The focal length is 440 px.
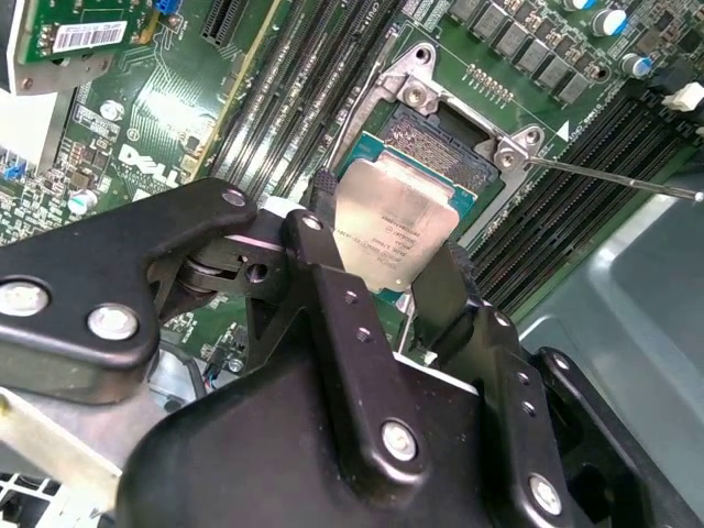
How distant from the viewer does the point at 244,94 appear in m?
0.168

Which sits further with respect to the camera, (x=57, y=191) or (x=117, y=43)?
(x=57, y=191)

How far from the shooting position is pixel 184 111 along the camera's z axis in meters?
0.173

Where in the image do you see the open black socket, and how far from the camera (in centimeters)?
[446,144], 17.7 centimeters

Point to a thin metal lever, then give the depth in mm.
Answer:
[616,179], 134 mm

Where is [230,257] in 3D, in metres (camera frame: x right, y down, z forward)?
(-0.028, -0.001, 0.101)

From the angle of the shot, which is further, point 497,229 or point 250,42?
point 497,229

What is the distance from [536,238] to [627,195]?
41mm

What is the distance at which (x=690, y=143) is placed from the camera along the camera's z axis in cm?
17.3

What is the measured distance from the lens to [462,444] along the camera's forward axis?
0.076 m

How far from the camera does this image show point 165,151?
7.15 inches

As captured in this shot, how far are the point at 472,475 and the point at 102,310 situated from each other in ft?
0.206

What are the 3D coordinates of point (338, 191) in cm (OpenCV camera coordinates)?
(-0.4, -2.2, 14.0)

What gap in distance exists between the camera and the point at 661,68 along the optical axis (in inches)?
6.26

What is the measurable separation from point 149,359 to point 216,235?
1.54 inches

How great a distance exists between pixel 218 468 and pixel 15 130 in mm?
182

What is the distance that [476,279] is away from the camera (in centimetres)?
21.1

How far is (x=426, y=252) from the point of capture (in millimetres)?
153

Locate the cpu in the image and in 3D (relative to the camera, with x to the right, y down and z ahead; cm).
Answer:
(395,226), at (1.5, -1.2, 14.7)

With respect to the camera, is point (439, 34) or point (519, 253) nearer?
point (439, 34)
